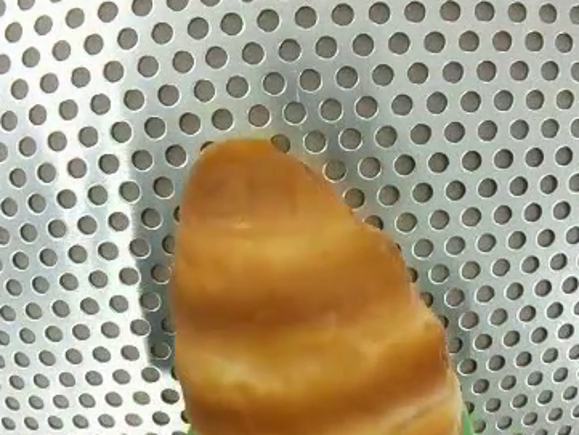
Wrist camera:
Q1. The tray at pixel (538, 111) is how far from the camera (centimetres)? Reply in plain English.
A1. The depth is 13.0 centimetres.

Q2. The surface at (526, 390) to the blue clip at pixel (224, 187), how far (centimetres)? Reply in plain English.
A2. I can't find the blue clip in this picture.

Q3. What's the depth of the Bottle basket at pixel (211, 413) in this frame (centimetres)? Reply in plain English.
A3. The camera can't see the Bottle basket from here.

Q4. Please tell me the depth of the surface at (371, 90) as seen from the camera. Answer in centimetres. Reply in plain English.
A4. It's 12.9 centimetres away.

